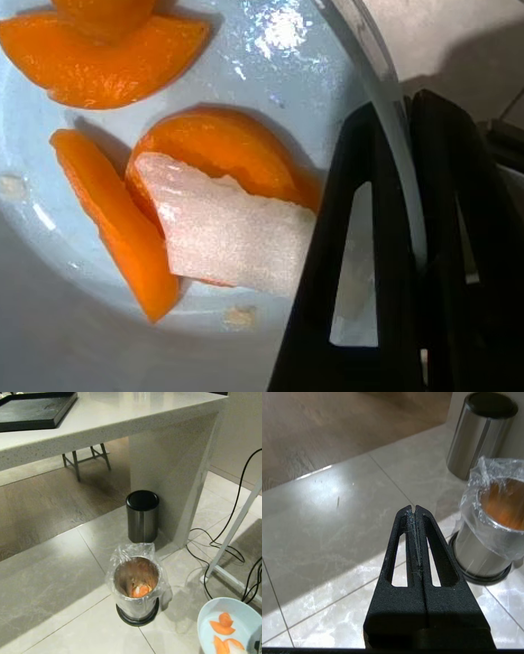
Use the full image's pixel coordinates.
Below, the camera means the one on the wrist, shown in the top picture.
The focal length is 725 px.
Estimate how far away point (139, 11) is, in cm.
12.1
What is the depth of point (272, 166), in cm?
12.6
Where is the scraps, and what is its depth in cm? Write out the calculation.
Pixel: (120, 78)
Edge pixels: (8, 59), (194, 63)
Size in the image = √((194 - 8)² + (63 - 59)²) = 186 px
Real size ≈ 3.4 cm
Depth = focal length · real size / size in the image = 725 · 3.4 / 186 = 13.3 cm
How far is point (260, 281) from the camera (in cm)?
13.1
